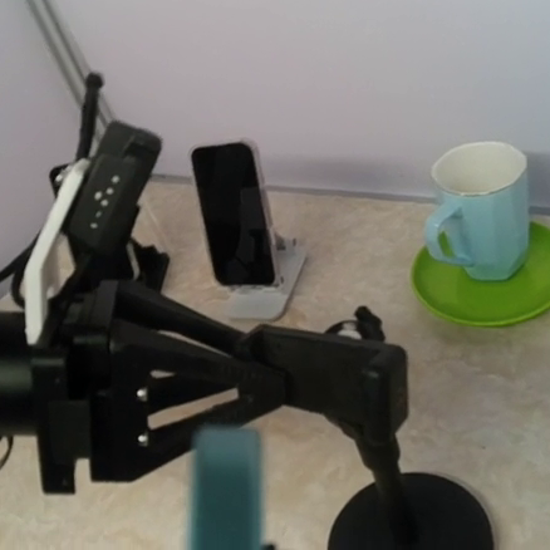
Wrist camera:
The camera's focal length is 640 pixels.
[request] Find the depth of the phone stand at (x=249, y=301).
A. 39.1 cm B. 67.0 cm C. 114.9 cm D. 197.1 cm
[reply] B
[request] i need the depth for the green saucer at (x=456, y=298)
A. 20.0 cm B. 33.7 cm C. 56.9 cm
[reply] C
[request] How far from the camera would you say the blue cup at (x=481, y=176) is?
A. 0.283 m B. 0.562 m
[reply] B
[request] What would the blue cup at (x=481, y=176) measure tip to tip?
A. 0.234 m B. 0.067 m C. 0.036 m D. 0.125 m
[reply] D
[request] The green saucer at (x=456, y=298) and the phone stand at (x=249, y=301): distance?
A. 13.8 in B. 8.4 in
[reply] B
